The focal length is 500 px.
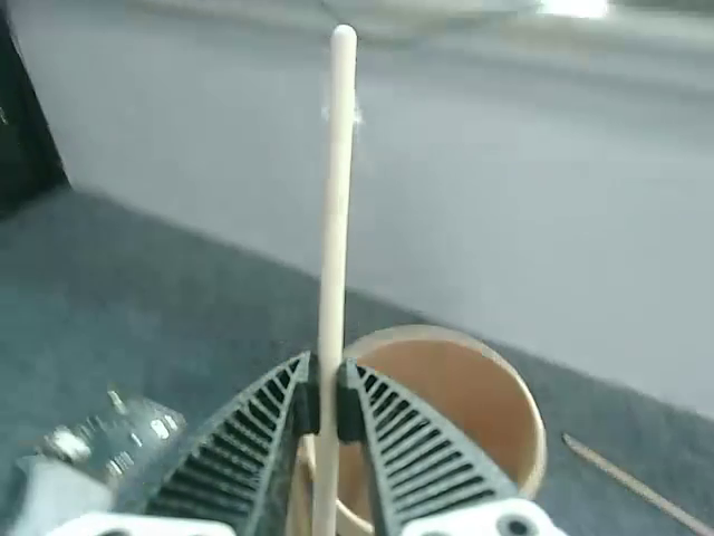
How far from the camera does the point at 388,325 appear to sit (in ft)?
1.47

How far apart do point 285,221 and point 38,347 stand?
0.23 metres

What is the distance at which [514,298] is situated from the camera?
39.8cm

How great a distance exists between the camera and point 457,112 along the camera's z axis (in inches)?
13.10

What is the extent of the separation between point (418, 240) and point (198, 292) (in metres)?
0.22

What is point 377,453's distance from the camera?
9.3 cm

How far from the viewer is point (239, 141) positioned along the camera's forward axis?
443mm

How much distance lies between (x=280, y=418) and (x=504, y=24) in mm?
260

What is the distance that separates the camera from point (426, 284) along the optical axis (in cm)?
43.1

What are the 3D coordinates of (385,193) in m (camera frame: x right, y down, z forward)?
(0.011, -0.060, 0.400)

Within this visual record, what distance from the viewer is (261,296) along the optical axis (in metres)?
0.48

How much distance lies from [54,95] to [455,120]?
443 mm

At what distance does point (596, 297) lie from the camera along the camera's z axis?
0.36m

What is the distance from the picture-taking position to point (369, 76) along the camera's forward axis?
347 millimetres

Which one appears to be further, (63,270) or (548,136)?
(63,270)

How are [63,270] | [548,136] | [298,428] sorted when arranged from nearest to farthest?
[298,428], [548,136], [63,270]

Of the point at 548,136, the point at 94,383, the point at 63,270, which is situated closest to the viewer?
the point at 548,136

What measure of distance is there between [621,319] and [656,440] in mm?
92

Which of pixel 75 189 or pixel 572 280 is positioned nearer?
pixel 572 280

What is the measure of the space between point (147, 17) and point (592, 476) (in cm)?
48.5

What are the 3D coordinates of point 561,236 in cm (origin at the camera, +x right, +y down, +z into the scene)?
(13.2, -2.2, 35.0)

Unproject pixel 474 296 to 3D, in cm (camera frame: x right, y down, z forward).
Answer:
(8.6, 2.3, 41.6)

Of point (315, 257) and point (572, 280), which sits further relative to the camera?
point (315, 257)
